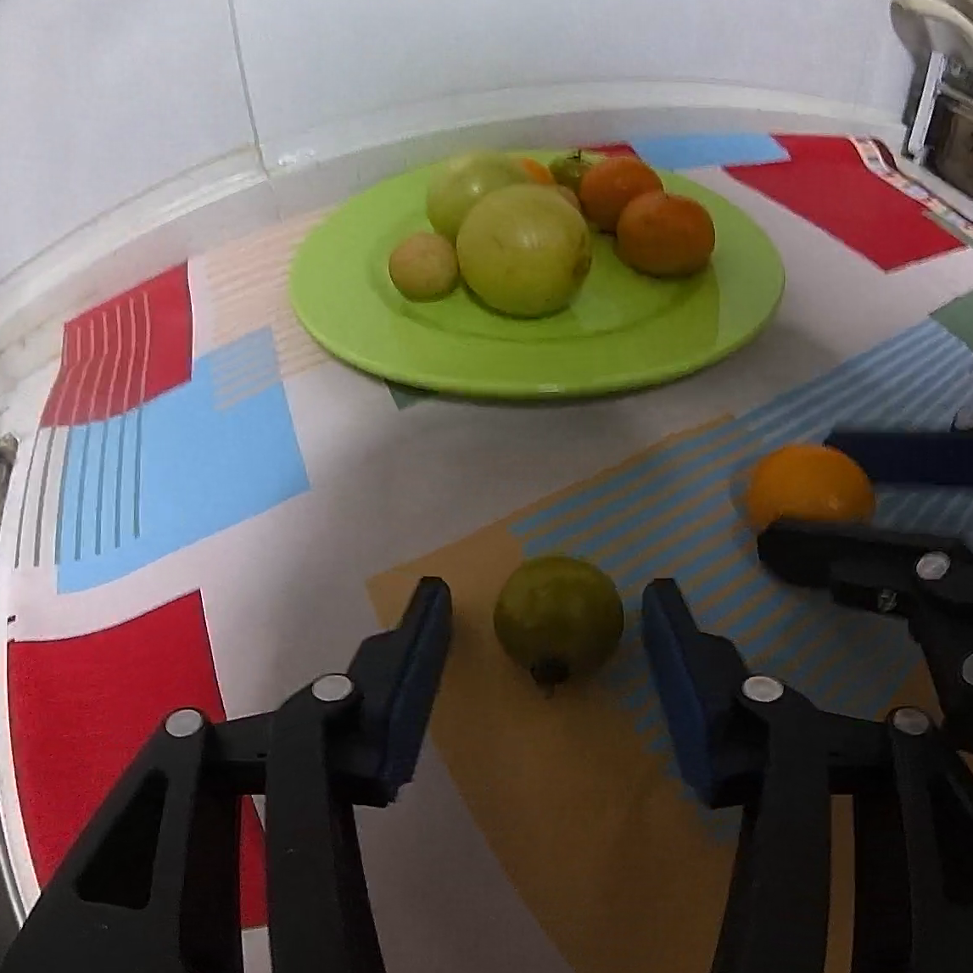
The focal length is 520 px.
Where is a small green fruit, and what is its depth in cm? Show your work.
Location: (559, 623)
Edge pixels: (511, 573), (607, 662)
Span in pixels = √((607 - 511)² + (662 - 573)²) = 131 px
Actual span ≈ 2.8 cm
Depth = focal length · actual span / span in pixels = 520 · 2.8 / 131 = 11.1 cm
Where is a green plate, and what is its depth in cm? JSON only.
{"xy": [672, 358], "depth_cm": 16.1}
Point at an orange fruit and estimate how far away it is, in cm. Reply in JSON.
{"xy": [812, 485], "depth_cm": 11.6}
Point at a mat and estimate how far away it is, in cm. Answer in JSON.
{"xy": [197, 460], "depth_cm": 15.6}
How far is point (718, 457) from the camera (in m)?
0.158
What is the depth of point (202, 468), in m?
0.153
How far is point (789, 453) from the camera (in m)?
0.124
